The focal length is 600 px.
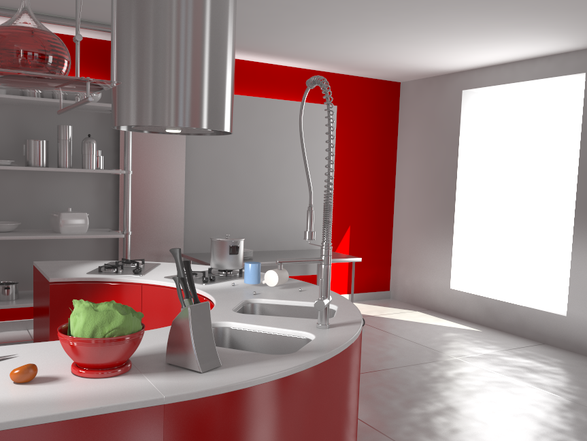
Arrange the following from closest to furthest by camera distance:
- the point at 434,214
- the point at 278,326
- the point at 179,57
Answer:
the point at 278,326 → the point at 179,57 → the point at 434,214

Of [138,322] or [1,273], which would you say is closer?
[138,322]

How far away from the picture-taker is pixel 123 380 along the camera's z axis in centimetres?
156

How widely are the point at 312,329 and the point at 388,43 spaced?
366 centimetres

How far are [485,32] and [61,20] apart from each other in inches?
129

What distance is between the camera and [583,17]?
4223mm

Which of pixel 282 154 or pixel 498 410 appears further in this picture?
pixel 282 154

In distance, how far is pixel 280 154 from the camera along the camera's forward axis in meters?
6.13

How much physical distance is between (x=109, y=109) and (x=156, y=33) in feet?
6.82

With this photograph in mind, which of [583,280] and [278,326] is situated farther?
[583,280]

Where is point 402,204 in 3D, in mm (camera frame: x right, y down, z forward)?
(1293, -189, 7187)

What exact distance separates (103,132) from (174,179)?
735mm

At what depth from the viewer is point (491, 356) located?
501 cm

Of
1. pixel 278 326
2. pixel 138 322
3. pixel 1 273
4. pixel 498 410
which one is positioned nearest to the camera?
pixel 138 322

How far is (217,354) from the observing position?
67.5 inches

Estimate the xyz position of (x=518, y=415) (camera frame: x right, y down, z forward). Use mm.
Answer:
(1403, 1214, 3746)

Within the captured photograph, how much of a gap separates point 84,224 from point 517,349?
3828mm

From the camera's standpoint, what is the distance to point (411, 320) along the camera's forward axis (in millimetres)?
6219

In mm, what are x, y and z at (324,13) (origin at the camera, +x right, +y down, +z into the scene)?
(224, -1479, 4359)

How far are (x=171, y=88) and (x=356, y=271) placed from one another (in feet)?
14.9

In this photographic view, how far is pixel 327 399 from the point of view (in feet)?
6.21

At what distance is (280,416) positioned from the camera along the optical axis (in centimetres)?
170

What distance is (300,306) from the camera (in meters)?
2.65
